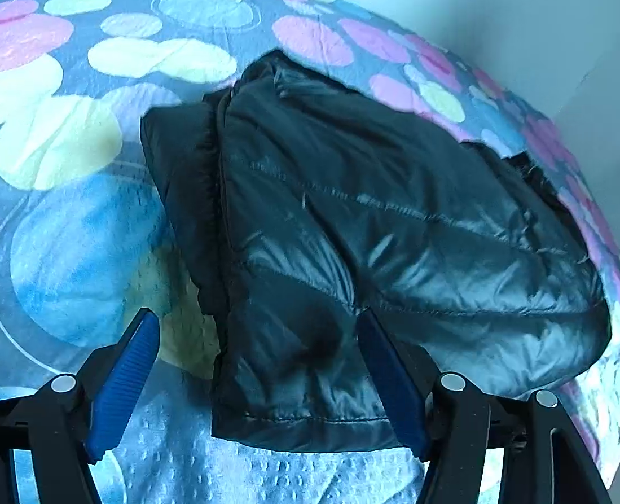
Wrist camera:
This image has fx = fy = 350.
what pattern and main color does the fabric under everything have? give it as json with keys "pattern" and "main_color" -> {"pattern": "circles", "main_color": "blue"}
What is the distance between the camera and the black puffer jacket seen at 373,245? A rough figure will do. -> 153 mm.
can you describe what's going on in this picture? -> a shiny black puffer jacket is lying folded on a blue cover printed with colorful circles. black gripper fingers with blue pads reach in from the bottom edge, and there's a plain pale wall in the top right corner.
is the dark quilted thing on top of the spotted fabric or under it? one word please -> on
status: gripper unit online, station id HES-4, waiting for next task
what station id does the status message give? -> the station id is HES-4.
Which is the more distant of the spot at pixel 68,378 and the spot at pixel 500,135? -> The spot at pixel 500,135.
